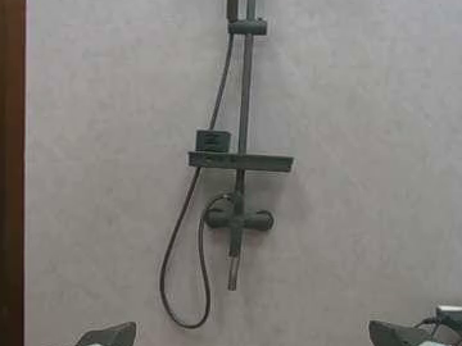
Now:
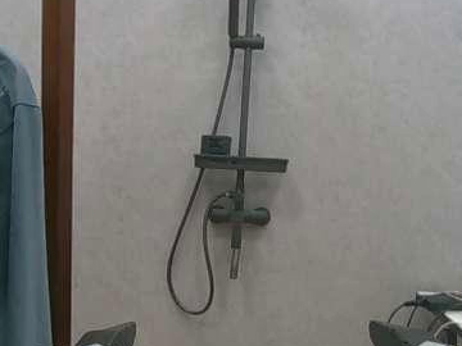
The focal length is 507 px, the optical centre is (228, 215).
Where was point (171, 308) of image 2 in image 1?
[164, 320]
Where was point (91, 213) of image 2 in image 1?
[77, 216]
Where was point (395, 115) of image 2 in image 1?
[414, 109]
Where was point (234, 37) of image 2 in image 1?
[233, 21]
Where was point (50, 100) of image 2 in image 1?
out of view
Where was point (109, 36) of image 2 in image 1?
[97, 22]
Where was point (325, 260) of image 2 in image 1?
[334, 270]
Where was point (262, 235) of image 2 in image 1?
[264, 241]
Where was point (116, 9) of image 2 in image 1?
out of view
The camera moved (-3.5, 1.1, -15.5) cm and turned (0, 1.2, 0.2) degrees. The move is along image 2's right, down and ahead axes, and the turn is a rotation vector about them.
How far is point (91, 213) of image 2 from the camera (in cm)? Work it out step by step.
Same point in image 1: (77, 216)
Lens distortion: small
Corrected for the turn = (77, 216) rotated by (0, -1.2, -0.2) degrees = (65, 217)
Shift in x = 65 - 91 = -26 px
Pixels from centre = 65 - 228 = -163 px
Depth = (focal length × move right - pixels from centre × move ahead) / shift = (507 × (-3.5) - (-163) × (-15.5)) / (-26) = (-1774.5 - 2526.5) / (-26) = -4301 / (-26) = 165.4 cm
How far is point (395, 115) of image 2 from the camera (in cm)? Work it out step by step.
Same point in image 1: (414, 109)
Lens distortion: small
Corrected for the turn = (414, 109) rotated by (0, -1.2, -0.2) degrees = (402, 109)
Shift in x = 402 - 395 = 7 px, too small to triangulate
Depth by eye ≈ 156.2 cm
